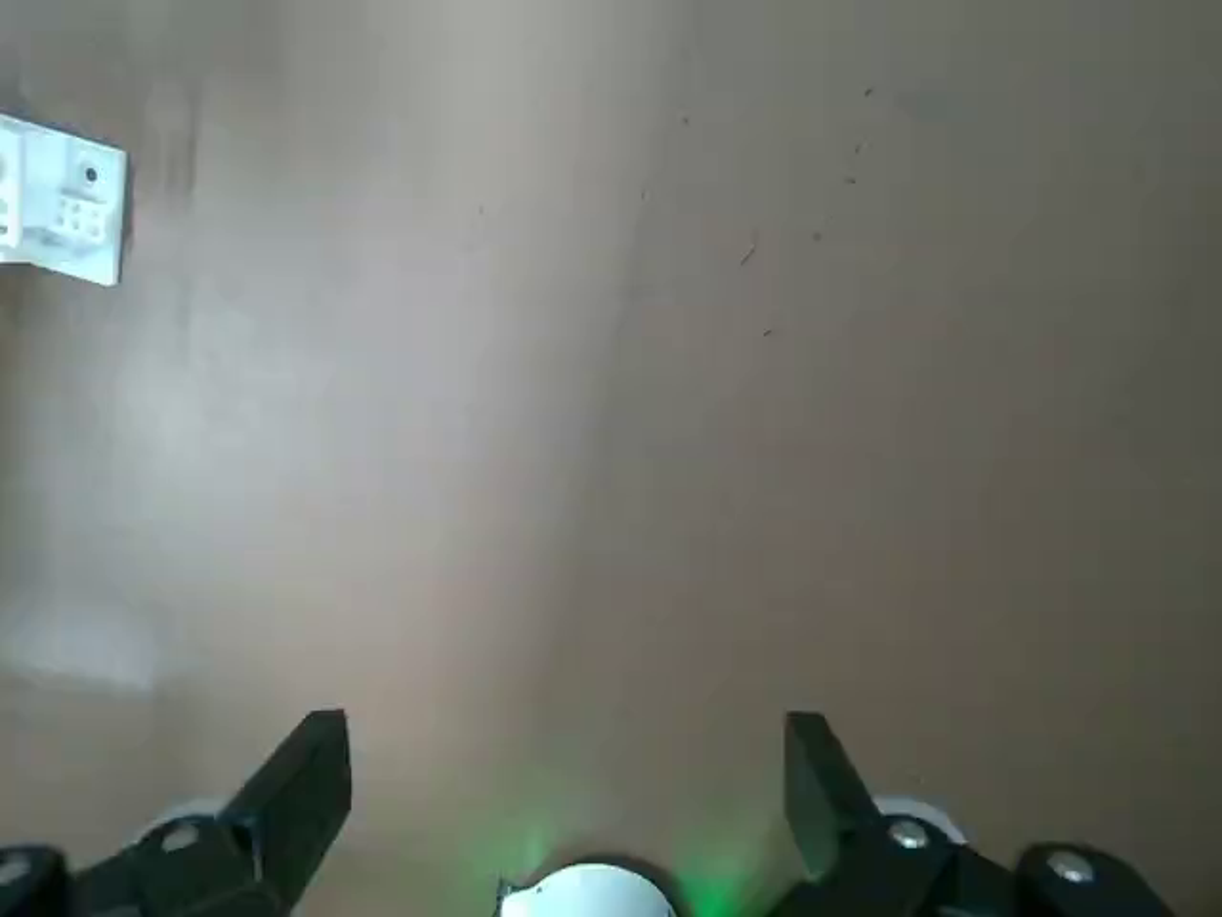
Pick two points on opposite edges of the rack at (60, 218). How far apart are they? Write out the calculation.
True span ≈ 10.0 cm
Opposite edges: (53, 271), (66, 132)
Span in pixels = √((66 − 53)² + (271 − 132)²) = 140 px
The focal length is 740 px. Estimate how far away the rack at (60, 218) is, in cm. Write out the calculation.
Distance from the camera = focal length × true span ÷ span in pixels = 740 × 10.0 ÷ 140 = 52.9 cm
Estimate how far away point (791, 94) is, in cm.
49.4
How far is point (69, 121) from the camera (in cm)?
52.5
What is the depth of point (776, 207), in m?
0.52
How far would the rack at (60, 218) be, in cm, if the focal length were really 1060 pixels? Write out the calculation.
Distance from the camera = focal length × true span ÷ span in pixels = 1060 × 10.0 ÷ 140 = 75.7 cm
